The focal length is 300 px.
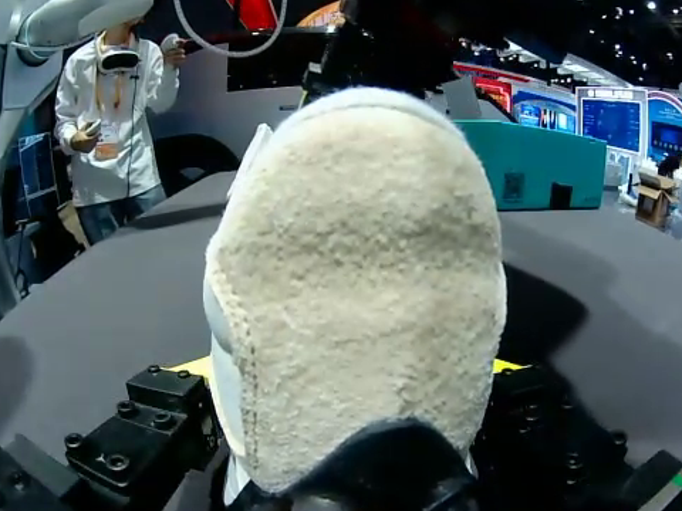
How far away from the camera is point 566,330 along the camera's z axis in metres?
0.16

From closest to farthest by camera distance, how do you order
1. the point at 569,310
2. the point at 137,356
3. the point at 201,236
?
the point at 137,356 → the point at 569,310 → the point at 201,236

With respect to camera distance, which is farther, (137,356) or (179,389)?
(137,356)

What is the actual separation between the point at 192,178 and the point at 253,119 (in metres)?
0.77

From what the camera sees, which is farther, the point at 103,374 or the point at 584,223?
the point at 584,223

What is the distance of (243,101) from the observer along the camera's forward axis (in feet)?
7.38

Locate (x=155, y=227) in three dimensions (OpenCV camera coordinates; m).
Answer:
(-0.287, -0.040, 0.403)

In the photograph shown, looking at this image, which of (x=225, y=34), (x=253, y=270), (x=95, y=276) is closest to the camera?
(x=253, y=270)

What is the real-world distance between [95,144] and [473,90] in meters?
1.25

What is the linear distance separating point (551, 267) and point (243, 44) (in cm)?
278.4

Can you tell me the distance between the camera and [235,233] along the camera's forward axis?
0.191ft

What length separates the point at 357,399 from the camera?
0.173 feet

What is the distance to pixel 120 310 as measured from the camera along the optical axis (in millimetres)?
200

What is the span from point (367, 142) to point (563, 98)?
7.36 metres

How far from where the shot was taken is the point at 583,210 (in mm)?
428

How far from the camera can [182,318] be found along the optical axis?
0.20 m

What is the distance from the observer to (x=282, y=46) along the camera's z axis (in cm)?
211.3

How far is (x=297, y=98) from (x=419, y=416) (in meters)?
2.65

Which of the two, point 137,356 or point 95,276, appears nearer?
point 137,356

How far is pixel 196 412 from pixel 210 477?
4.9 centimetres

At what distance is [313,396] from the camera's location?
0.05 m

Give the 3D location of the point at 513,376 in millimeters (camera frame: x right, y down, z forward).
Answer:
(52, 38, 76)

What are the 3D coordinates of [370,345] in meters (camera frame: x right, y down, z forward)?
(0.005, 0.017, 0.054)
